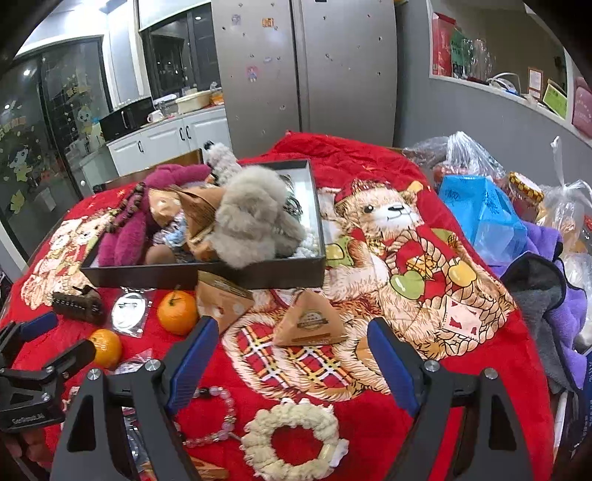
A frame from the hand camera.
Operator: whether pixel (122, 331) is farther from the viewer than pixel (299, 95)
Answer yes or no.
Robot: no
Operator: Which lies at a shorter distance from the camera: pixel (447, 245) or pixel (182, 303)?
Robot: pixel (182, 303)
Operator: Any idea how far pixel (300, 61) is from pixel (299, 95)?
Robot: about 0.186 m
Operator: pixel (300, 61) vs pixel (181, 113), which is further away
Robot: pixel (181, 113)
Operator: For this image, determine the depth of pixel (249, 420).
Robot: about 0.127 m
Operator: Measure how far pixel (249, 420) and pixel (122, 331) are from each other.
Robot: about 0.160 m
